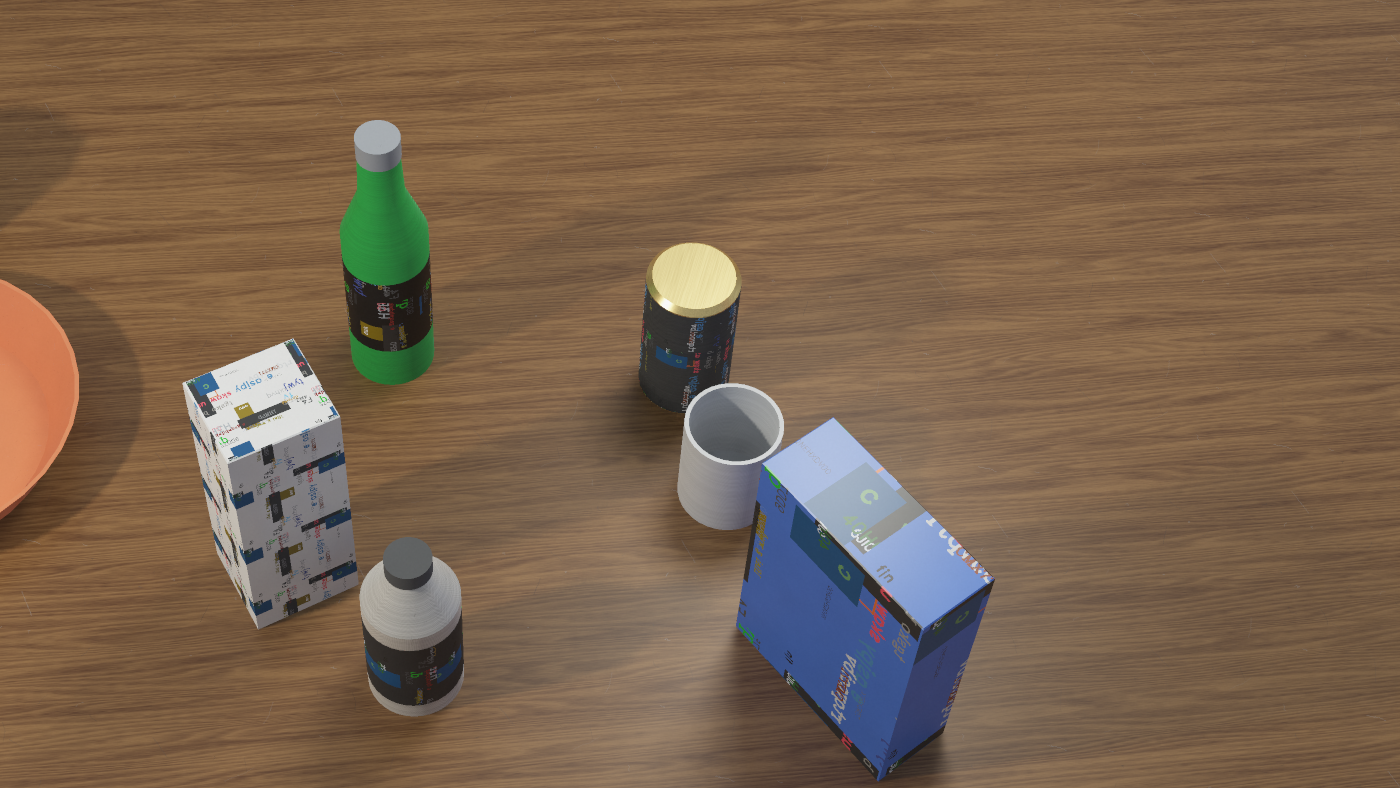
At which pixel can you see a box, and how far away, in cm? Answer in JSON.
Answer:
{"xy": [274, 481], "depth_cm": 136.0}

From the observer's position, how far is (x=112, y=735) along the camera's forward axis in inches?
56.24

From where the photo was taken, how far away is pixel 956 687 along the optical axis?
141.5 centimetres

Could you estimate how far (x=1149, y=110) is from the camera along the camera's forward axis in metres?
1.817

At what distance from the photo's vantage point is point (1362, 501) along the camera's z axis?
5.258 feet

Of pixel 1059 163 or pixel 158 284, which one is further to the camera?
pixel 1059 163

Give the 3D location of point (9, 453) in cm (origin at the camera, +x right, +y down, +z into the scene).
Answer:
(-48.0, 4.1, 154.4)

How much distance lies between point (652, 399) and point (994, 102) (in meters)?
0.420

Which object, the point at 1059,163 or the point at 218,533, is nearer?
the point at 218,533

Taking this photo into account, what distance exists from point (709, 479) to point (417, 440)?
22.0cm

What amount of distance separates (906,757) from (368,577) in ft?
1.210

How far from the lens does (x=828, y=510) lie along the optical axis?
1329 mm

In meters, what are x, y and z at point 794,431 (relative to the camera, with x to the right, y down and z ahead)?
(0.068, 0.027, 1.605)

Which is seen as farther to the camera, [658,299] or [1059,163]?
[1059,163]

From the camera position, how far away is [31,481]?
1.483 m

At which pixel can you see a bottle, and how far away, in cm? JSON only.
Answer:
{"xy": [412, 629], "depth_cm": 136.7}

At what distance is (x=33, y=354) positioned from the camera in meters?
1.581

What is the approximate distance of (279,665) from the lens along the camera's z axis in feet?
4.810

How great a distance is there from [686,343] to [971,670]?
0.970ft
